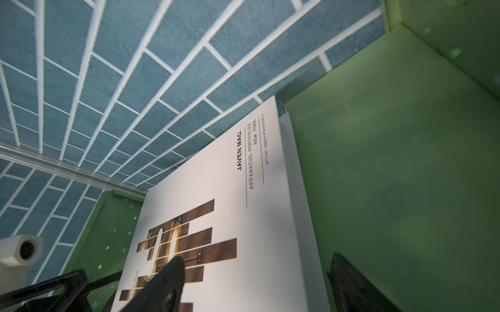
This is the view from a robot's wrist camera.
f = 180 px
(1) Along the gripper's forward direction, how far do the fingertips have left to the book at column 230, row 215?
Solution: 53 millimeters.
(2) Tell me the sideways distance I'd have to cover to line up with the book at column 230, row 215.
Solution: Left: 20 millimeters.
